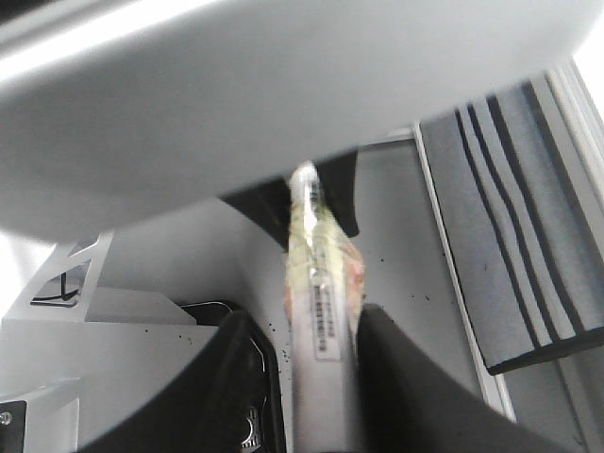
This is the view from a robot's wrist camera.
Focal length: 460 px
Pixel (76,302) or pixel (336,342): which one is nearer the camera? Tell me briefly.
Closer: pixel (336,342)
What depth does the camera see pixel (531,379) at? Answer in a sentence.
It's 982 millimetres away.
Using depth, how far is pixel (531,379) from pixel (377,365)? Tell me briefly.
Somewhere around 1049 millimetres.
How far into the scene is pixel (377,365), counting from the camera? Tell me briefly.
Roughly 94 millimetres from the viewpoint.
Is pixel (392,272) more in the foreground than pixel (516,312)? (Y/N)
N
